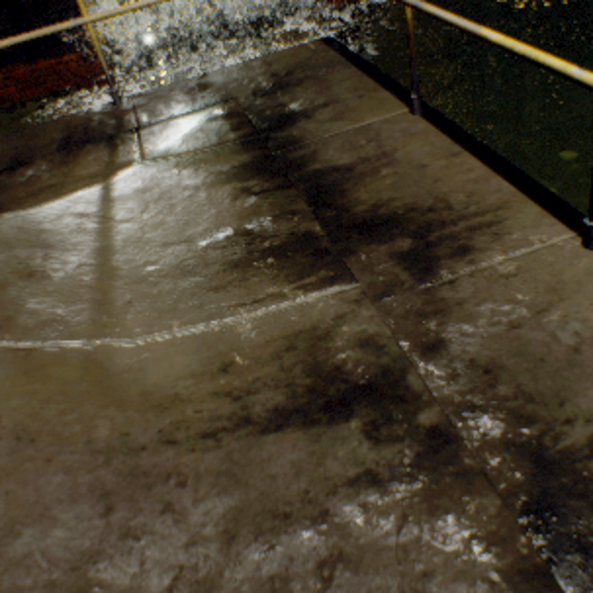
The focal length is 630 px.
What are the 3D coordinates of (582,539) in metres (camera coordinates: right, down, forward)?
(0.60, 0.50, 1.39)

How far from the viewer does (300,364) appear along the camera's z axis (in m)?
1.74

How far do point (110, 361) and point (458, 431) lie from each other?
954mm

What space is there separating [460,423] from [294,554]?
1.88 feet

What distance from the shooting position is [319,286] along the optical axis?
1.99 meters

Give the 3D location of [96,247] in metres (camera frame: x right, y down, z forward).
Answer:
(-0.72, -0.18, 2.22)

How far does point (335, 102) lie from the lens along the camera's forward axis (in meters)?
3.31

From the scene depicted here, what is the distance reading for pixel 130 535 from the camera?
135cm

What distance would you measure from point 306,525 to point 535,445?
603 mm

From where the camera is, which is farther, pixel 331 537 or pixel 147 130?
pixel 147 130

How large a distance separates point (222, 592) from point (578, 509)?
785 millimetres

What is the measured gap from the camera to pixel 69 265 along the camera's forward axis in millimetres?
2104

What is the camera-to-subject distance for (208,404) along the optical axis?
1651mm

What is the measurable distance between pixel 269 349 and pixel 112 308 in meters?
0.54

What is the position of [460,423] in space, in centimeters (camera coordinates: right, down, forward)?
(42, 32, 166)

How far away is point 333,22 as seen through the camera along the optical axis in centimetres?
880

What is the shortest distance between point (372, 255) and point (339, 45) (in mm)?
2284

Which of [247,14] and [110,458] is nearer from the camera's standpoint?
[110,458]

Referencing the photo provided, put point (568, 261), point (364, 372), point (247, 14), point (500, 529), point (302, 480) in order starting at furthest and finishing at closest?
point (247, 14), point (568, 261), point (364, 372), point (302, 480), point (500, 529)

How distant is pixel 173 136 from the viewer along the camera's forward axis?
3.07 m

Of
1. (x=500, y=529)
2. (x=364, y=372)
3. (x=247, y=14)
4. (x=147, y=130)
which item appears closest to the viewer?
(x=500, y=529)

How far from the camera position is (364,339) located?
5.86ft
